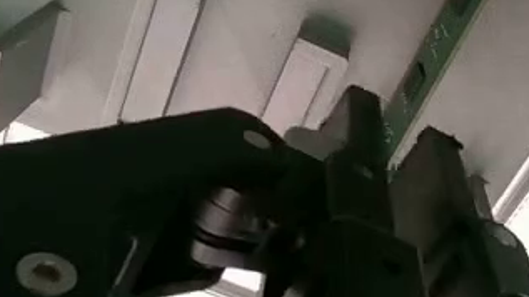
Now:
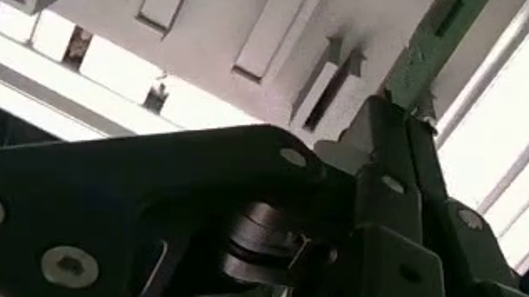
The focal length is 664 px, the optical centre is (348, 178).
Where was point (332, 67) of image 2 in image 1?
hidden
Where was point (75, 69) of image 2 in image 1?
hidden
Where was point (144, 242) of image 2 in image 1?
on the gripper
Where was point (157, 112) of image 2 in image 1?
hidden
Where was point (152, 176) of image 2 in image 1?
on the gripper
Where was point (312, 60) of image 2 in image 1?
hidden
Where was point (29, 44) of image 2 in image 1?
out of view
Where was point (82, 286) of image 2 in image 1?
on the gripper
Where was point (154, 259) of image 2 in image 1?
on the gripper
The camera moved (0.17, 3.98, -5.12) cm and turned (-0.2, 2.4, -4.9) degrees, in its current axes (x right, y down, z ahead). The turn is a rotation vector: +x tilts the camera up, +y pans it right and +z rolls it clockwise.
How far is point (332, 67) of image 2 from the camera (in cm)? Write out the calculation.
In image 1: hidden, so can't triangulate
Depth: about 25.8 cm
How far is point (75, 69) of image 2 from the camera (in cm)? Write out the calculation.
In image 1: hidden, so can't triangulate
Depth: about 29.8 cm
